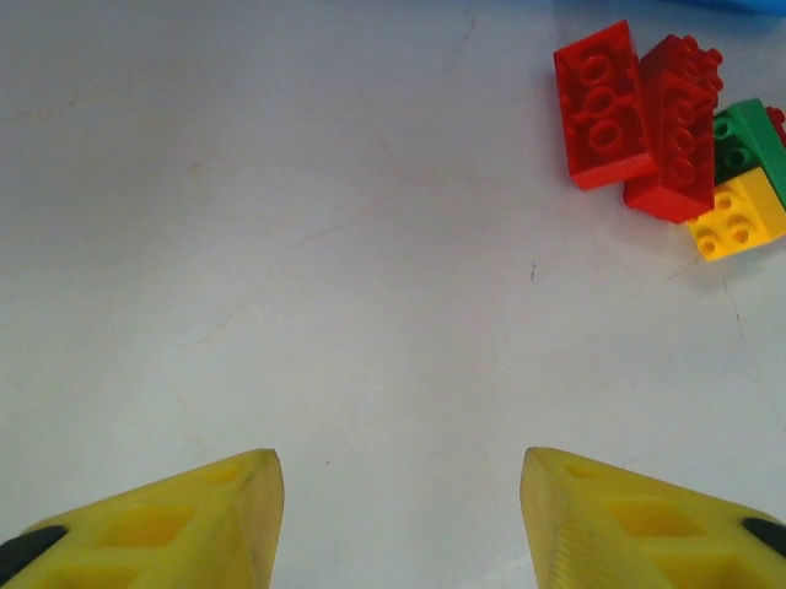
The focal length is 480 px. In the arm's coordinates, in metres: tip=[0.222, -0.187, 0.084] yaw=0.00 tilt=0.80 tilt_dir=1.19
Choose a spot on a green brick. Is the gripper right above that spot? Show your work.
Green brick: at (749, 144)
Going straight down, the gripper lands at: (326, 457)
Gap right in the picture ≈ 0.183 m
Gap up in the picture ≈ 0.133 m
Picture right, in the arm's axes = (cos(yaw), sin(yaw)) = (cos(0.00), sin(0.00)) = (1.000, 0.000)
Picture up, in the arm's axes = (-sin(yaw), cos(yaw)) = (0.000, 1.000)
Move = gap right × picture right + gap up × picture up = 0.183 × (1.000, 0.000) + 0.133 × (0.000, 1.000) = (0.183, 0.133) m
Goal = tip + move = (0.222, -0.187) + (0.183, 0.133) = (0.405, -0.054) m
Distance to move = √(0.183² + 0.133²) = 0.226 m
Lined up (within 0.02 m)? 0.226 ≥ 0.02, so no
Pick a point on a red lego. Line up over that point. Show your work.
Red lego: at (598, 85)
Going straight down, the gripper lands at: (326, 457)
Gap right in the picture ≈ 0.107 m
Gap up in the picture ≈ 0.150 m
Picture right, in the arm's axes = (cos(yaw), sin(yaw)) = (cos(0.00), sin(0.00)) = (1.000, 0.000)
Picture up, in the arm's axes = (-sin(yaw), cos(yaw)) = (0.000, 1.000)
Move = gap right × picture right + gap up × picture up = 0.107 × (1.000, 0.000) + 0.150 × (0.000, 1.000) = (0.107, 0.150) m
Goal = tip + move = (0.222, -0.187) + (0.107, 0.150) = (0.329, -0.037) m
Distance to move = √(0.107² + 0.150²) = 0.184 m
Lined up to begin with (within 0.02 m)? 0.184 ≥ 0.02, so no
